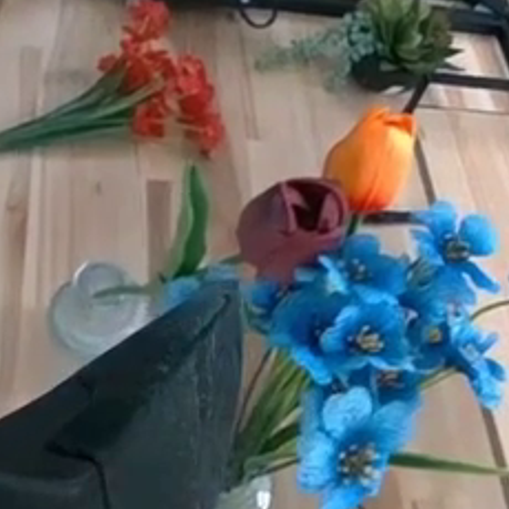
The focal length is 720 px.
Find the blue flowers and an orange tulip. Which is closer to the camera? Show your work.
Blue flowers: at (379, 339), depth ≈ 22.4 cm
Orange tulip: at (372, 158), depth ≈ 27.9 cm
Compare the depths: 22.4 < 27.9
Answer: blue flowers
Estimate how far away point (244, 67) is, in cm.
70.2
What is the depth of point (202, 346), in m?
0.083
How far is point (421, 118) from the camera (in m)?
0.521
